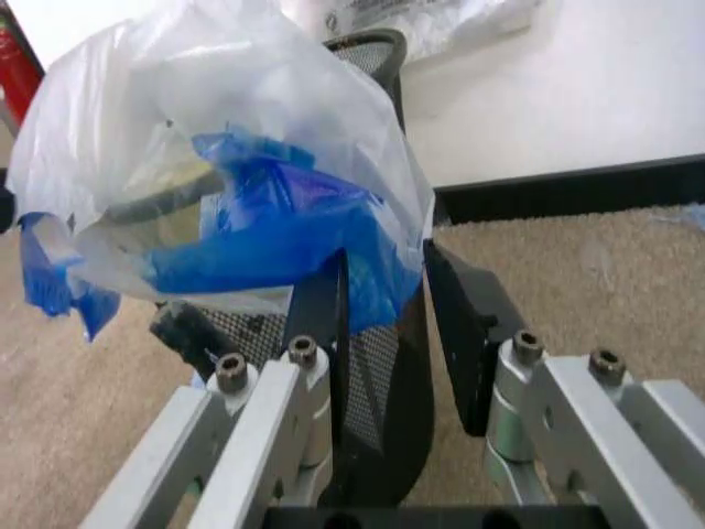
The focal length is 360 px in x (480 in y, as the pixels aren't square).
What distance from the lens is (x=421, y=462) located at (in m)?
0.323

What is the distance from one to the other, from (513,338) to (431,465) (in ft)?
0.885

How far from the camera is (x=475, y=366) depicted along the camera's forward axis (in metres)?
0.101

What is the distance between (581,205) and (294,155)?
0.485m

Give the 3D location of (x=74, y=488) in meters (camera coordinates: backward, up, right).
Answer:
(-0.455, -0.212, -0.349)

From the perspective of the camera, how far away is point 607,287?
1.288 ft

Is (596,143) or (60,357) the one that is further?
(60,357)

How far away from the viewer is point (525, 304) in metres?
0.415

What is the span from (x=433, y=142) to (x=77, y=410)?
0.631 metres

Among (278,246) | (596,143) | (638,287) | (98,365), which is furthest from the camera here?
(98,365)

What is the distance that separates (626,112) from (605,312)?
19.0cm

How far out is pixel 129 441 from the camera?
481 millimetres

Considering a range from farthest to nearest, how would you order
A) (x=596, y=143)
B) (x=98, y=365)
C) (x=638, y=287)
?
(x=98, y=365), (x=596, y=143), (x=638, y=287)

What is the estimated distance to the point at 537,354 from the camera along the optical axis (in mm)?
87

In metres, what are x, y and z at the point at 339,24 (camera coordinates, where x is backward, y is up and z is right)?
(-0.438, 0.225, -0.008)

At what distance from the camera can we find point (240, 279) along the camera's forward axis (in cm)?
12.6

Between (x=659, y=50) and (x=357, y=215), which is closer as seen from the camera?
(x=357, y=215)

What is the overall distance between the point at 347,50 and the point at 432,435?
0.274 meters

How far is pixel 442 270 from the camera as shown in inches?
5.03

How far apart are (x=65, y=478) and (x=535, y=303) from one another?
2.041 feet

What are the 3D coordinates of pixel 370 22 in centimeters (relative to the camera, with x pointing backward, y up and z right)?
(-43.9, 22.7, 3.0)

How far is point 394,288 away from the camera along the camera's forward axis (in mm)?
134
